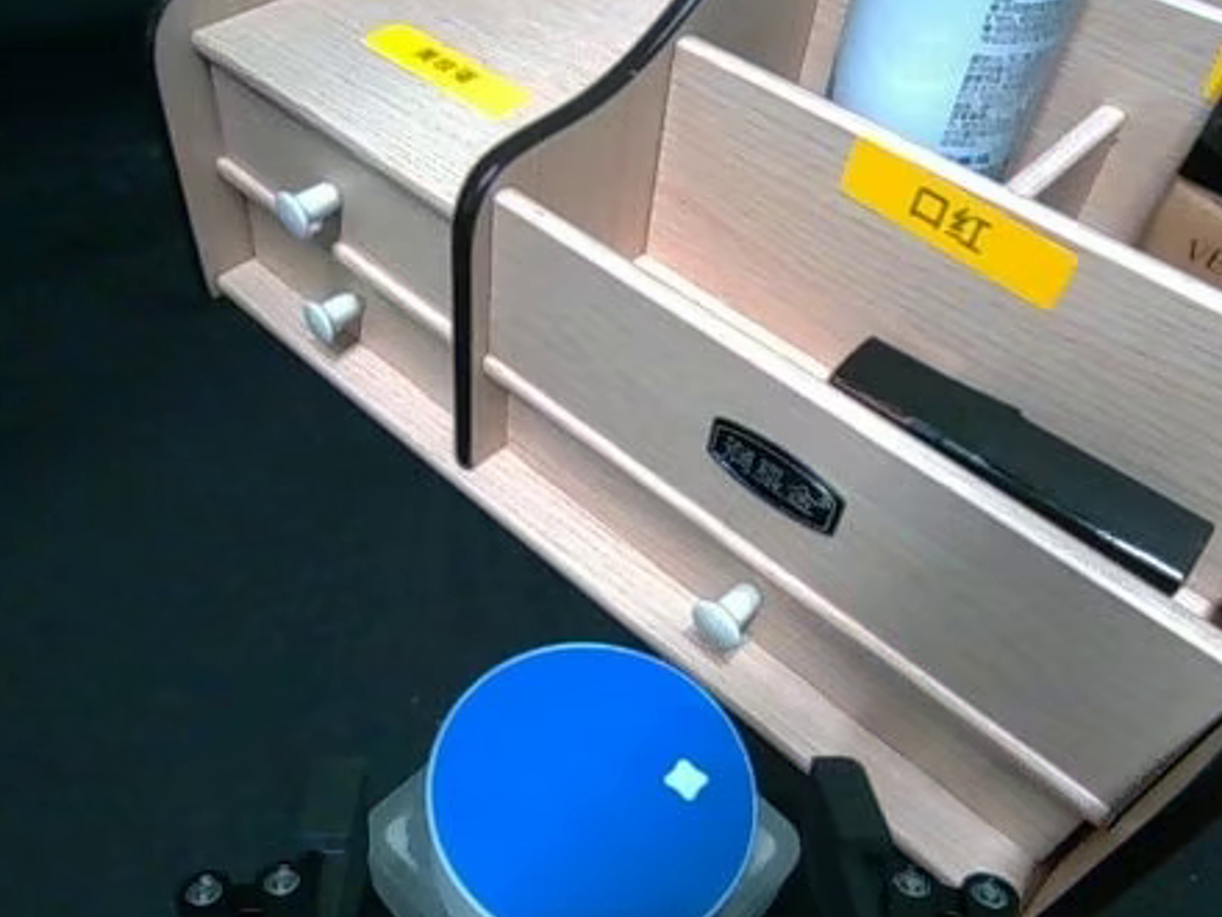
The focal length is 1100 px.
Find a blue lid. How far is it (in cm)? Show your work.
Pixel: (590, 776)
Edge pixels: (429, 801), (754, 801)
Span in the image = 754 - 429 = 325 px
Actual span ≈ 5.2 cm
Distance = focal length * actual span / span in the image = 1100 * 5.2 / 325 = 17.6 cm
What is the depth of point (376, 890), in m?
0.205
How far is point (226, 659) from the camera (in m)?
0.251
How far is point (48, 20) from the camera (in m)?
0.444
